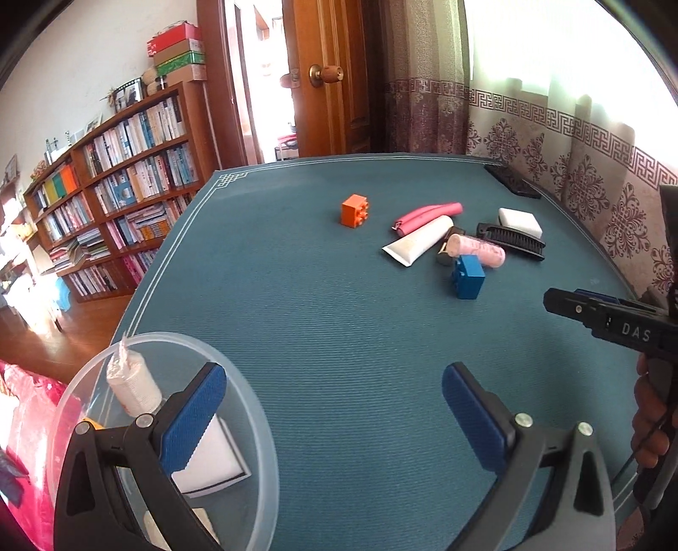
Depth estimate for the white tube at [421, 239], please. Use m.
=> The camera is 0.276 meters from the white tube at [421, 239].
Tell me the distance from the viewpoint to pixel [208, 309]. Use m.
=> It's 0.244 meters away.
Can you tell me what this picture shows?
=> A gripper's two jaws reach over a teal-covered surface scattered with small items, in a room with a full bookshelf and a curtained window, while a hand holds a similar black device at the right.
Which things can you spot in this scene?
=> There are orange and blue blocks, a white tube, a pink item, a black brush or comb, a clear plastic tub, a bookshelf, a wooden door and patterned curtains.
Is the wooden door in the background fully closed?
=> No, it's open.
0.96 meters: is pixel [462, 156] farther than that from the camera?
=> nope
